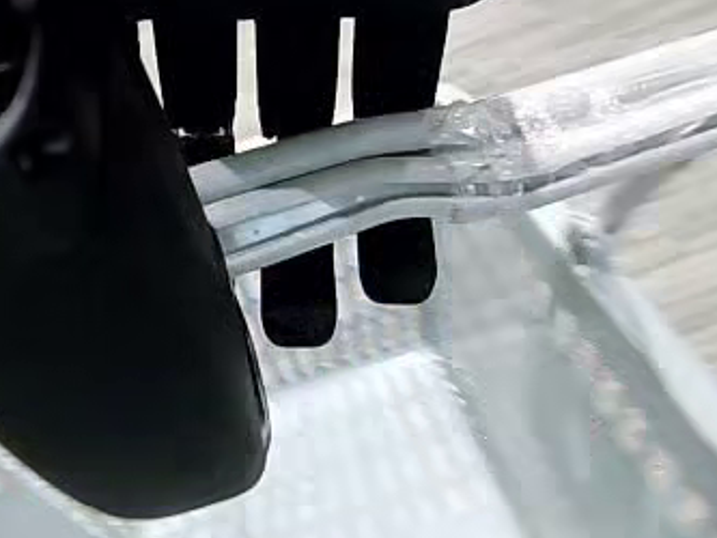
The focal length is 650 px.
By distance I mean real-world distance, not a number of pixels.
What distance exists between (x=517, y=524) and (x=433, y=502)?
0.048m

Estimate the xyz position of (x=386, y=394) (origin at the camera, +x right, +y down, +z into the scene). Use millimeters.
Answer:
(17, 88, 479)

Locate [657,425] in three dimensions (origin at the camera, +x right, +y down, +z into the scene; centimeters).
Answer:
(9.4, 4.9, 23.4)

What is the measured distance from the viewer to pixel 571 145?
10.9 cm

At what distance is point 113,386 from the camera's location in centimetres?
7.3

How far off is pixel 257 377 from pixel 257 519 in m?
0.364

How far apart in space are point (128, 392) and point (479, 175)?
6.3 centimetres

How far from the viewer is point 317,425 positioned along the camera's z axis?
47.0 cm

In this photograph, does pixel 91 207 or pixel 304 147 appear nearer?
pixel 91 207

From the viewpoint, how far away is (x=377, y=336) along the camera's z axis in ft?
1.640

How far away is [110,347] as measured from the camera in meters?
0.070

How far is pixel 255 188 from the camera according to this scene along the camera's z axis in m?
0.099

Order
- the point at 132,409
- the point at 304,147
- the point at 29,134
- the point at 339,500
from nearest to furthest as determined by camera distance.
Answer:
the point at 29,134, the point at 132,409, the point at 304,147, the point at 339,500

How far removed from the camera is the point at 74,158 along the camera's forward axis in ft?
0.187

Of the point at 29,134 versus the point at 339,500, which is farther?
the point at 339,500

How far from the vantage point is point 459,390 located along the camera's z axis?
462 millimetres

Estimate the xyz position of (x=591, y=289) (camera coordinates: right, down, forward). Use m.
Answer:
(0.080, 0.006, 0.250)

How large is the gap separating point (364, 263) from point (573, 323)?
0.181m

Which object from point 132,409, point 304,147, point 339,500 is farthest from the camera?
point 339,500

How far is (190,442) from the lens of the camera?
0.273ft

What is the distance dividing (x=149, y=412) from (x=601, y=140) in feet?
0.264

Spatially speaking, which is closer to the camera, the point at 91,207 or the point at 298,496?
the point at 91,207

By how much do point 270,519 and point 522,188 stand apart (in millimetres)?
368
